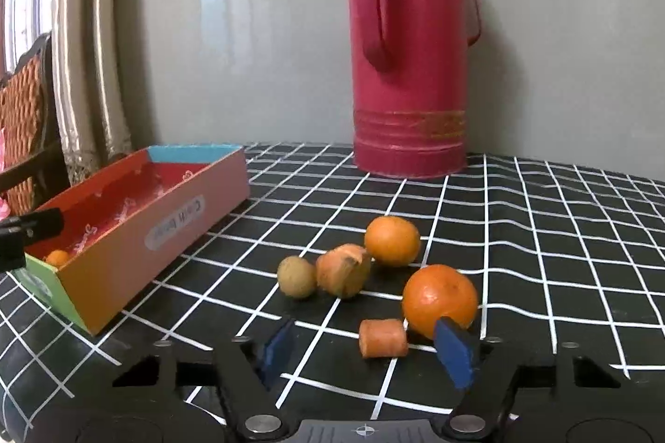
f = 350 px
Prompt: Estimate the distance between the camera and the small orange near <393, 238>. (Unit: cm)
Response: 23.4

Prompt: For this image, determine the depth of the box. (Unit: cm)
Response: 22.2

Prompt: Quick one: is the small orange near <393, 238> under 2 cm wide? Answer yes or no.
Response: no

